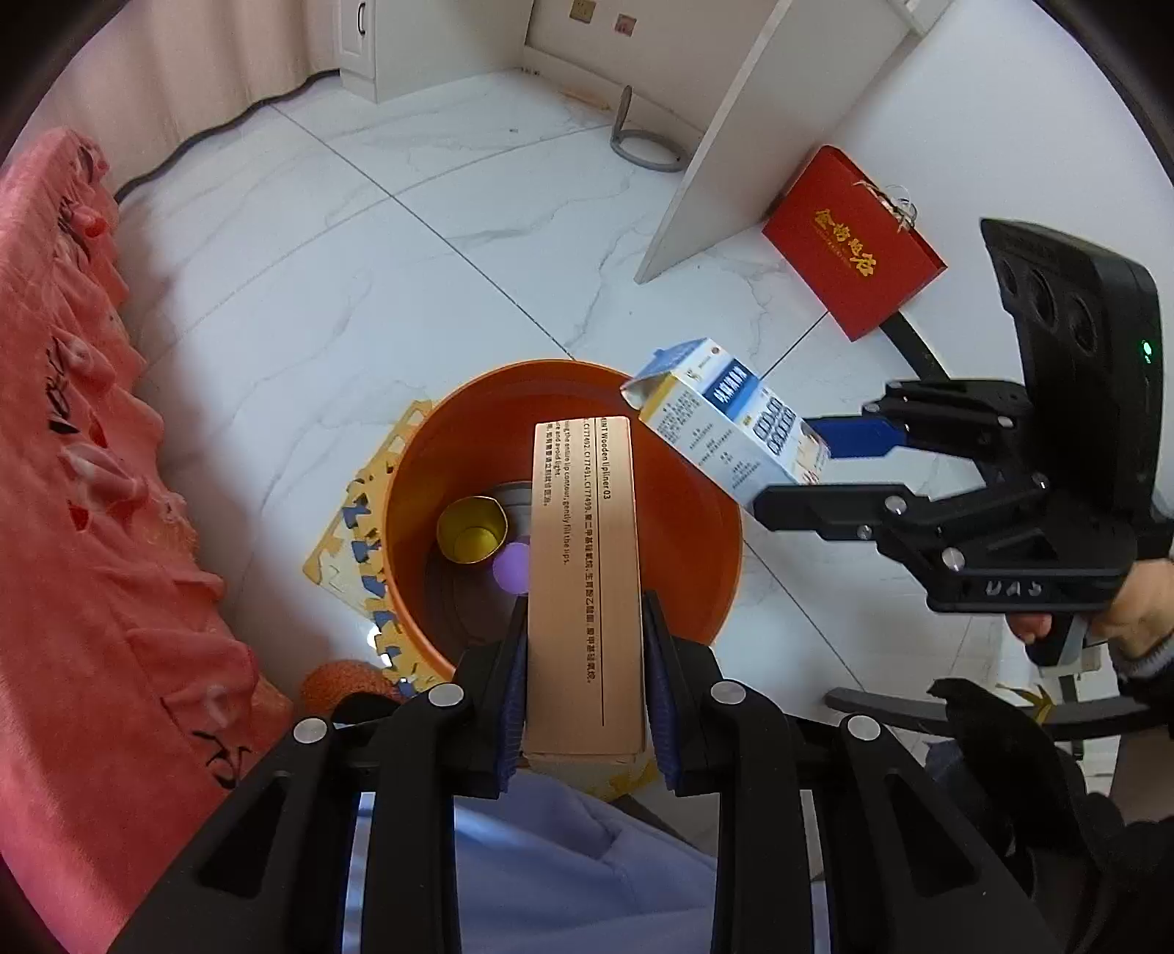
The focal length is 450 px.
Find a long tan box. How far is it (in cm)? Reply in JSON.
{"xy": [585, 677], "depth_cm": 9.6}
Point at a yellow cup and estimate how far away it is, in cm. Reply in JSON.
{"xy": [470, 528], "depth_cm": 47.1}
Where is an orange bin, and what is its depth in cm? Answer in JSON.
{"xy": [703, 528], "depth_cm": 33.3}
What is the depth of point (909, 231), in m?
0.603
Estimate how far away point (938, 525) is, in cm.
10.1
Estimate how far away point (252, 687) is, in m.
0.320
